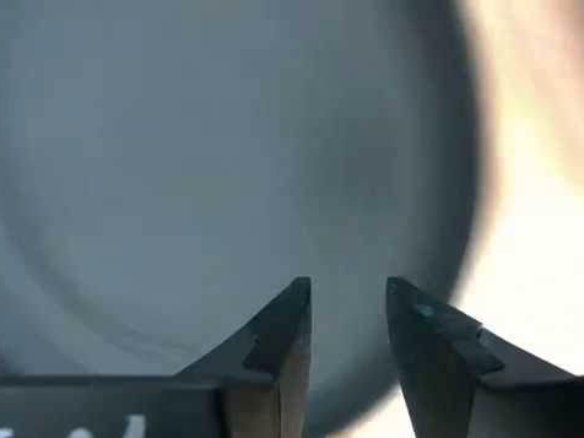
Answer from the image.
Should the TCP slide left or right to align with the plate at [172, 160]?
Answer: left
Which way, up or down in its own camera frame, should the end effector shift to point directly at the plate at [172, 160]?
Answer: up
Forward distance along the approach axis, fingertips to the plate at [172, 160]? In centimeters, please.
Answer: 6.7 centimetres
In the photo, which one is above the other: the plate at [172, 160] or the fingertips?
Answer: the plate at [172, 160]
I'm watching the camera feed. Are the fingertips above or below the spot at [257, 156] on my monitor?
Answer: below
